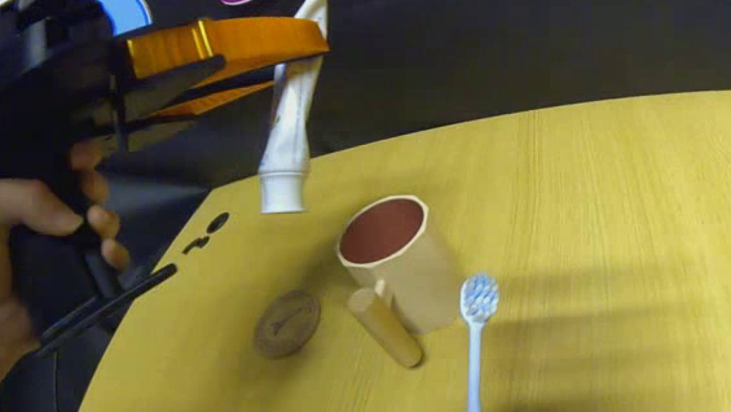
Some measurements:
the beige cup at column 396, row 258 distance to camera	11.3 inches
direct distance the beige cup at column 396, row 258–the yellow wooden desktop at column 700, row 297	9.1 inches
depth reading for pixel column 258, row 136	28.2 inches
the round brown coaster at column 285, row 323 depth from viewpoint	17.2 inches
pixel column 330, row 91/pixel column 254, row 192 farther from lens	pixel column 254, row 192
